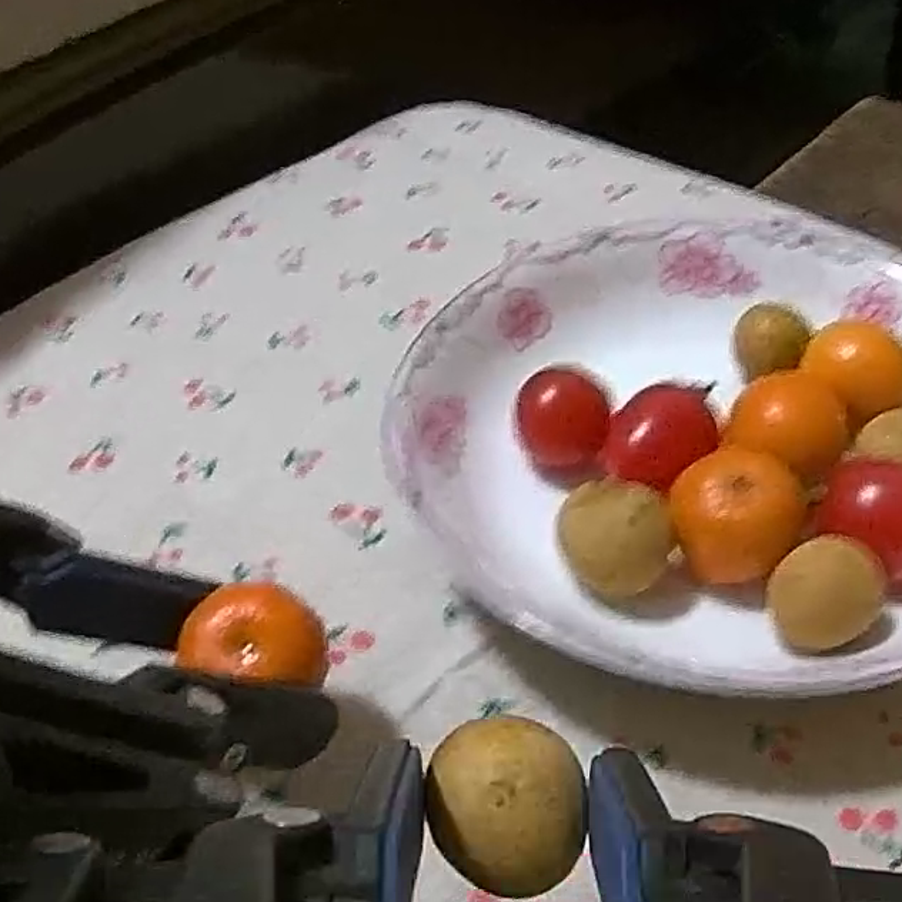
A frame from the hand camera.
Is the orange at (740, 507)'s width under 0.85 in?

no

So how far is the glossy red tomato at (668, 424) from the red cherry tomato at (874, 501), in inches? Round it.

2

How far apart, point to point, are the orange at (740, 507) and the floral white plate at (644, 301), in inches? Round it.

4

